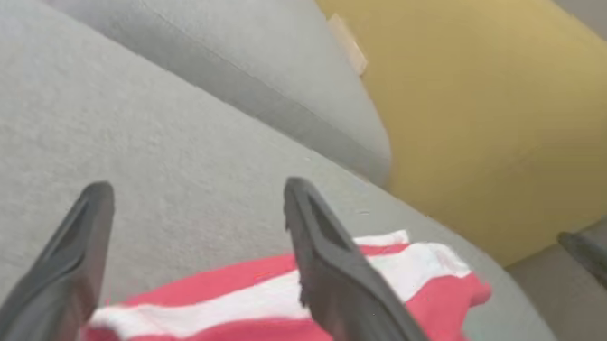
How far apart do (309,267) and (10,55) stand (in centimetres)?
20.9

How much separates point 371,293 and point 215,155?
228 mm

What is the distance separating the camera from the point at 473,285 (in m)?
0.36

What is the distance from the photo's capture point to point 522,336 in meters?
0.54

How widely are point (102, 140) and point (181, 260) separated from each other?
7.5 cm

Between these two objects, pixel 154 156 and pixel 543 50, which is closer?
pixel 154 156

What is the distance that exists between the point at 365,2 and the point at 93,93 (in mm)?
1002

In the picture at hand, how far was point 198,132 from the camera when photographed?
0.30 m

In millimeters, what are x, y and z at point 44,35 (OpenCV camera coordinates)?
(-155, -83, 239)

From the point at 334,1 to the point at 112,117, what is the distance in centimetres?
108.6

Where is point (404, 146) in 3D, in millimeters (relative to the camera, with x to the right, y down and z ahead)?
(178, -45, 874)

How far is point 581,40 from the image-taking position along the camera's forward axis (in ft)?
2.59

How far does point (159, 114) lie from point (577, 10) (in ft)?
3.74

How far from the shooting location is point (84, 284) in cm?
7.5

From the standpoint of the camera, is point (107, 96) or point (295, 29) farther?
point (295, 29)

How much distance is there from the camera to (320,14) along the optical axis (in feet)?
3.49

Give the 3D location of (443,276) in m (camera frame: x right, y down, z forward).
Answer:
(0.100, 0.077, 0.357)

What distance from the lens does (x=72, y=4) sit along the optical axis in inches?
20.24

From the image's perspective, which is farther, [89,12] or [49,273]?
[89,12]

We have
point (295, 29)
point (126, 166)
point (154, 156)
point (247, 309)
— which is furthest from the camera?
point (295, 29)

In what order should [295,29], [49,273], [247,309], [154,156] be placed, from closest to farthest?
1. [49,273]
2. [247,309]
3. [154,156]
4. [295,29]

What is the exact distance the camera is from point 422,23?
0.97 metres

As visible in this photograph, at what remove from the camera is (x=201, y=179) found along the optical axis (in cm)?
26.1
